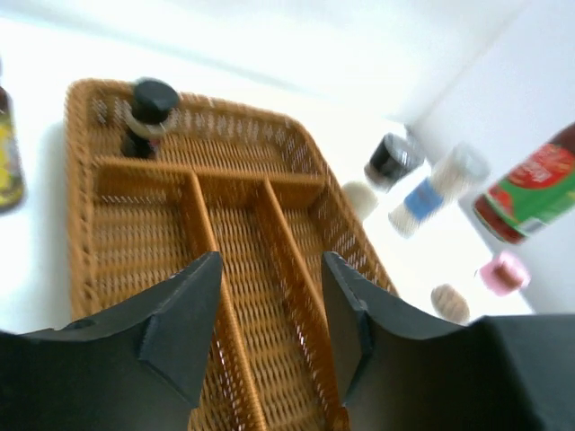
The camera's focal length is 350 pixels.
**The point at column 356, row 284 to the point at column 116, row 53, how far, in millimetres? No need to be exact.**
552 millimetres.

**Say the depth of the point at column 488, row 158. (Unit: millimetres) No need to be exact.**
734 millimetres.

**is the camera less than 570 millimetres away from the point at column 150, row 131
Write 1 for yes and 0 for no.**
1

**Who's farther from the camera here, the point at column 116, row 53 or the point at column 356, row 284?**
The point at column 116, row 53.

